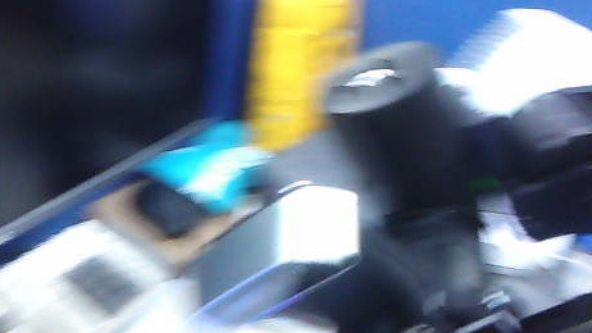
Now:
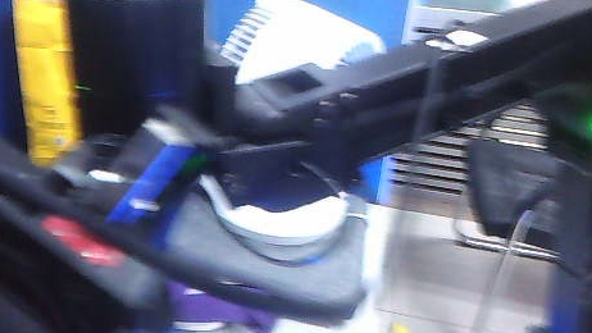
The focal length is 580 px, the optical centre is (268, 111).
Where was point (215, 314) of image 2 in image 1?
hidden
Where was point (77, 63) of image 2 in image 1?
moved
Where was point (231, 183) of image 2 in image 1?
[520, 194]
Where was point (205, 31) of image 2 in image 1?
moved
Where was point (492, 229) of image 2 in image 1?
out of view
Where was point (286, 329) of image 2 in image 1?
out of view
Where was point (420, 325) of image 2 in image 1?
out of view
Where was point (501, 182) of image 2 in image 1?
out of view
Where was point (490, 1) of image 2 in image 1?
out of view
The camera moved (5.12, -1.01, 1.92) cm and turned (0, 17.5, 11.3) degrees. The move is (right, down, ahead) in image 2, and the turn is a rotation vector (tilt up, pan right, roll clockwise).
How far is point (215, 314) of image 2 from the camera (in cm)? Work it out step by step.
Same point in image 1: hidden, so can't triangulate
Estimated depth ≈ 66.5 cm
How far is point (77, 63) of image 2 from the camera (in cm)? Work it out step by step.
Same point in image 1: it moved, so can't triangulate
Estimated depth ≈ 24.5 cm
